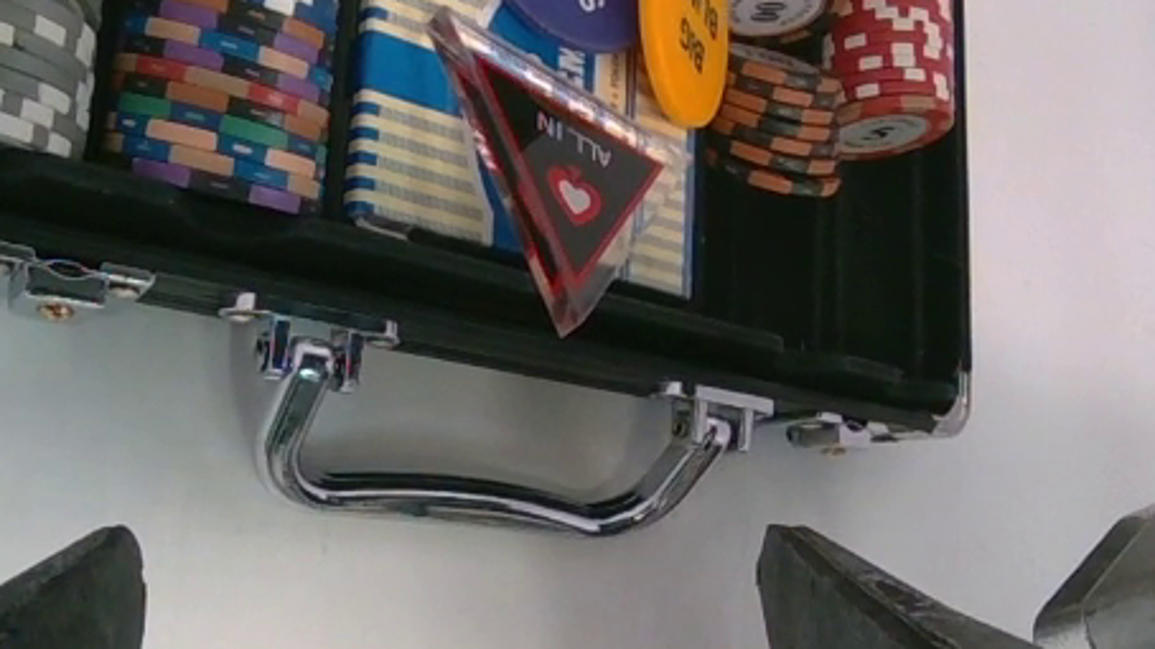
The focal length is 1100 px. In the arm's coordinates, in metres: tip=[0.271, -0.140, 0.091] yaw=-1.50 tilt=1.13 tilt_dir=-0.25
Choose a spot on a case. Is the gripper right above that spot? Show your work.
Case: at (805, 349)
Where the gripper would land: (216, 566)
Offset right in the image ~ 0.132 m
Offset up in the image ~ 0.053 m
Image right, in the arm's axes = (cos(yaw), sin(yaw)) = (cos(-1.50), sin(-1.50)) = (0.071, -0.997)
Image up, in the arm's axes = (-sin(yaw), cos(yaw)) = (0.997, 0.071)
Move = offset right * image right + offset up * image up = 0.132 * (0.071, -0.997) + 0.053 * (0.997, 0.071) = (0.062, -0.128) m
New position = tip + move = (0.271, -0.140) + (0.062, -0.128) = (0.333, -0.268) m
Distance to move = sqrt(0.062**2 + (-0.128)**2) = 0.142 m
Lined up (within 0.02 m)? 0.142 >= 0.02, so no
